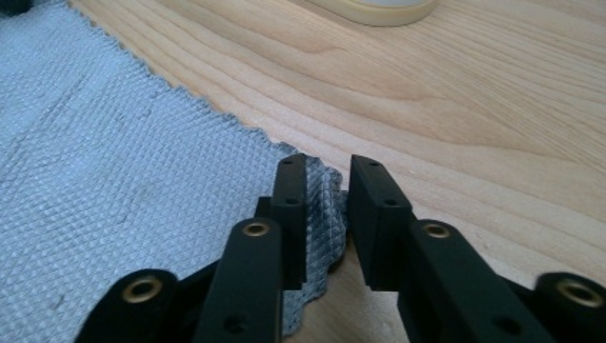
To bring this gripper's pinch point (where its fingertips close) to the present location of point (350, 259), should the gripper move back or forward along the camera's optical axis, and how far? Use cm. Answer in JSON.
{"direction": "back", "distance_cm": 2.3}

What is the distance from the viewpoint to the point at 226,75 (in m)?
0.146

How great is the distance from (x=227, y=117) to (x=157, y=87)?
0.039m

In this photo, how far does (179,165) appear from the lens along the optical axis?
105mm

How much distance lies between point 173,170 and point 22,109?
0.089 meters

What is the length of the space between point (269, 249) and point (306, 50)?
0.391ft

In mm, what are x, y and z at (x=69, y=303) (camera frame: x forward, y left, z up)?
(82, 62, -35)

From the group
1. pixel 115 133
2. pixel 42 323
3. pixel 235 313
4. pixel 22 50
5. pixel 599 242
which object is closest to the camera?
pixel 235 313

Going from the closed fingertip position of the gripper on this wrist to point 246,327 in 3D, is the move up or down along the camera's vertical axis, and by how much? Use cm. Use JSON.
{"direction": "down", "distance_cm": 1.7}

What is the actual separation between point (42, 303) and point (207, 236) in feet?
0.149

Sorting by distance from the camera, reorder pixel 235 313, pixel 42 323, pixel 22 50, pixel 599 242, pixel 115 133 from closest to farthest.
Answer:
pixel 235 313, pixel 42 323, pixel 599 242, pixel 115 133, pixel 22 50

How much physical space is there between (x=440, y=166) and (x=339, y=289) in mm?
61

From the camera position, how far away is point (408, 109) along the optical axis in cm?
13.4

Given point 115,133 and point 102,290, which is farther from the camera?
point 115,133

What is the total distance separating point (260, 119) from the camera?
0.433 ft

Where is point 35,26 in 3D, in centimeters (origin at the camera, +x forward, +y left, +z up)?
(16.3, 14.1, 7.7)

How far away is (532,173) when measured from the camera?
118 mm

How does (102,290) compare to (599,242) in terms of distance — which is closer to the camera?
(102,290)

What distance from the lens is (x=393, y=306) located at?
0.096 meters

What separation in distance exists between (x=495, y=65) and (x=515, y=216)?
79 mm

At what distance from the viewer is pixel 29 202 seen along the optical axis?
98 millimetres

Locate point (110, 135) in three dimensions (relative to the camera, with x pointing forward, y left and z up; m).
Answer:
(0.126, 0.078, 0.015)

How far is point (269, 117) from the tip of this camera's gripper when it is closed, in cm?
4.2

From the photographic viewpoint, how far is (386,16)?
0.157 metres

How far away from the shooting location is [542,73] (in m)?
0.145

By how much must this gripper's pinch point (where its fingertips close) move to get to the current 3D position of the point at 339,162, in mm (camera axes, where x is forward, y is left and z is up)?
(9, -6, 10)

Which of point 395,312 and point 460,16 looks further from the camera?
point 460,16
